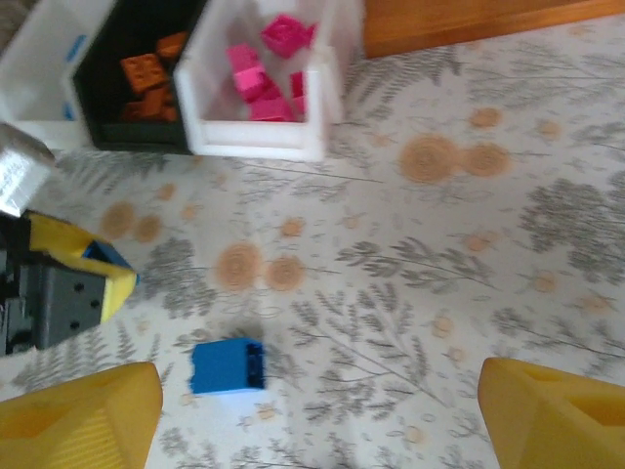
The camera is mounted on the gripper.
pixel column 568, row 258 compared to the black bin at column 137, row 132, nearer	pixel column 568, row 258
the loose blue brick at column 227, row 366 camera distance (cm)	24.4
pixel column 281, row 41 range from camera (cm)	36.3
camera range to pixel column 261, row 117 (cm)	31.9
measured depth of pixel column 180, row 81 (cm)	30.3
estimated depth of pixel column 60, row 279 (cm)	22.0
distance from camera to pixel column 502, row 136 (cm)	28.8
